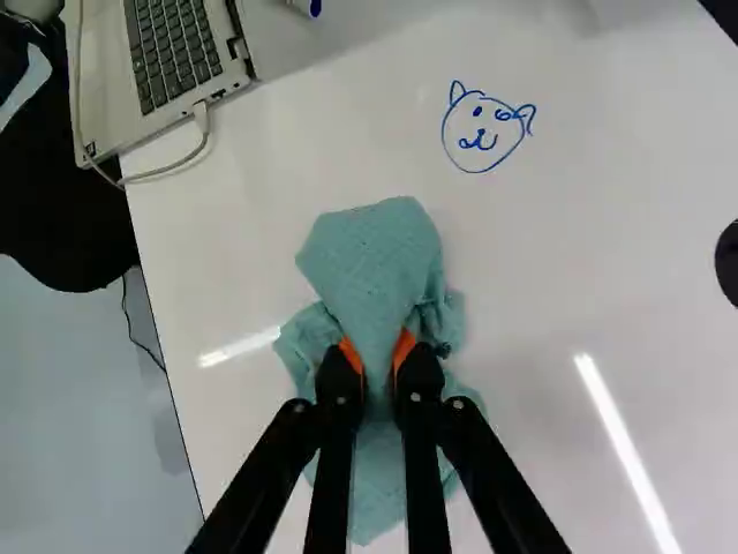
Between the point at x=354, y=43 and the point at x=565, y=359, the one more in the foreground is the point at x=565, y=359.
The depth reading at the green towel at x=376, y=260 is 15 centimeters.
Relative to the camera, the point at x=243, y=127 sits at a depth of 28 centimeters.
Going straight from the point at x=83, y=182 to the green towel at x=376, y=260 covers 72 centimeters.
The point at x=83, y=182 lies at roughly 53 centimeters from the camera.
